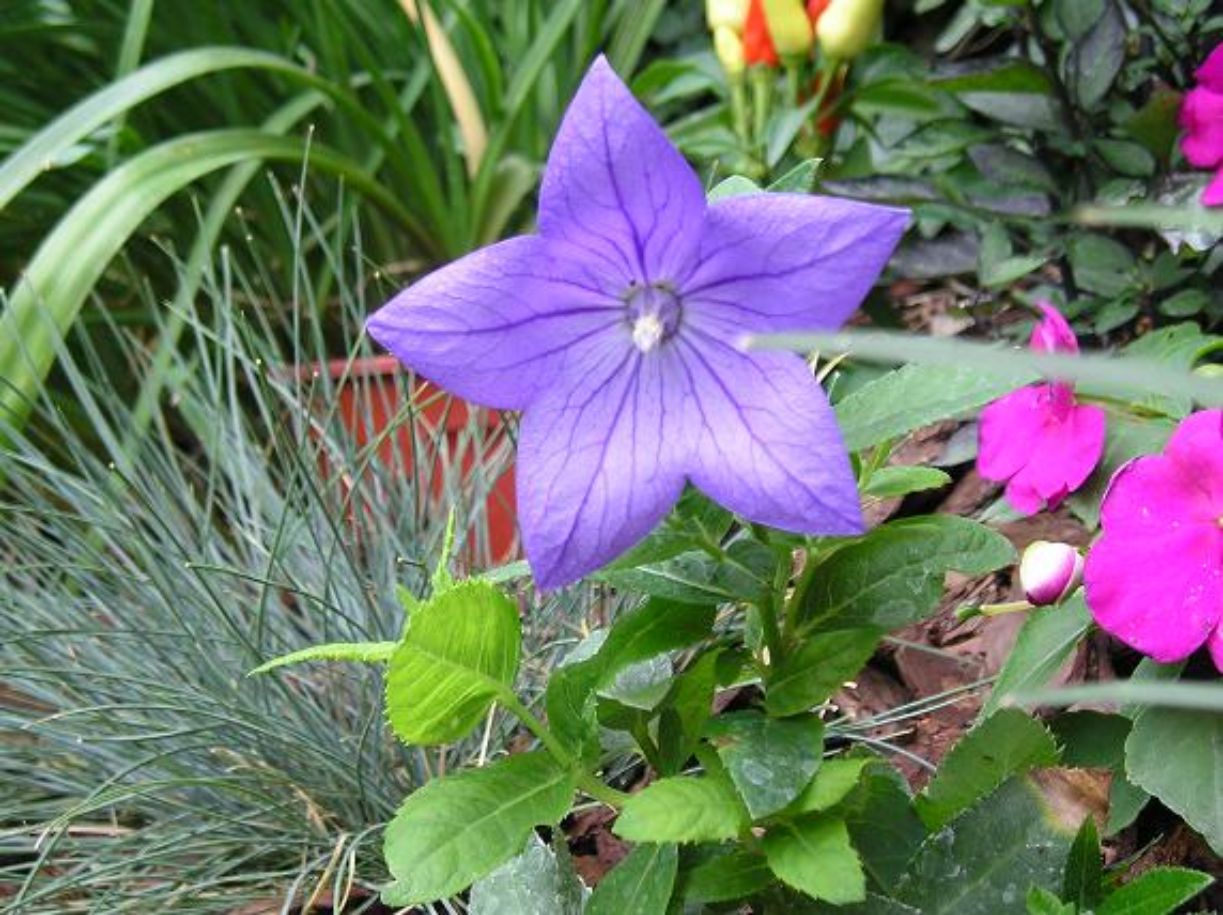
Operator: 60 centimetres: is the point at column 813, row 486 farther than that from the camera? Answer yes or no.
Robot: No.
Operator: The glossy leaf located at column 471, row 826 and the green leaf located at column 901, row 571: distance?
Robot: Approx. 7 centimetres.
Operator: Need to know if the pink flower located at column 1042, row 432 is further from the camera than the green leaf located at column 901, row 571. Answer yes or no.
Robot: Yes.
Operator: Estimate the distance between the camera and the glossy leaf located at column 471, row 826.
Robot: Approx. 29 centimetres.
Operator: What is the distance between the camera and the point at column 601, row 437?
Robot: Approx. 30 centimetres.
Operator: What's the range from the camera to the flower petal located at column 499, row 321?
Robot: Approx. 30 centimetres.
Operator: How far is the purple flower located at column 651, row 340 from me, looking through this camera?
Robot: Approx. 30 centimetres.
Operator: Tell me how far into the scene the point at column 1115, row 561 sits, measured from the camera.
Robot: Approx. 33 centimetres.
